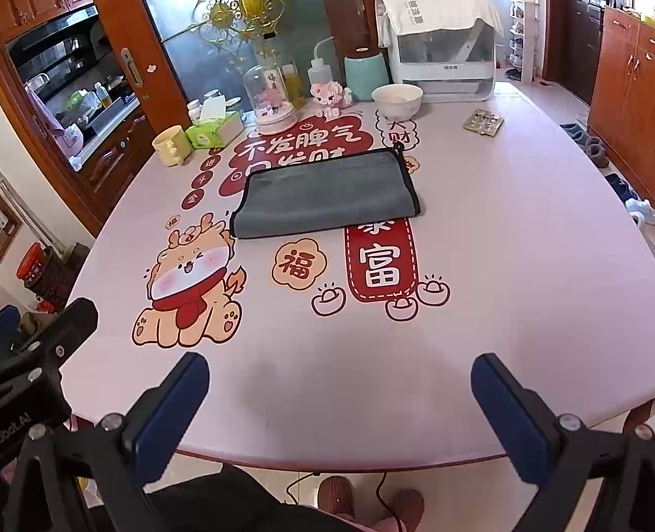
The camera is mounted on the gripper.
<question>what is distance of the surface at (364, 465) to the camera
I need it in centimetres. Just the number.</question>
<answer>28</answer>
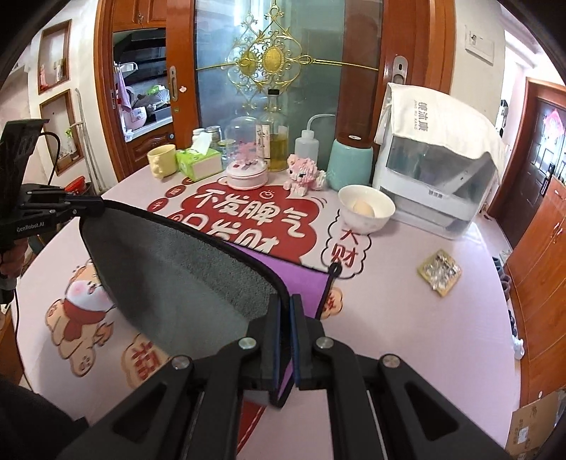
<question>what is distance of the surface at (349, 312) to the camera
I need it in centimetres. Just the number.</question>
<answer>29</answer>
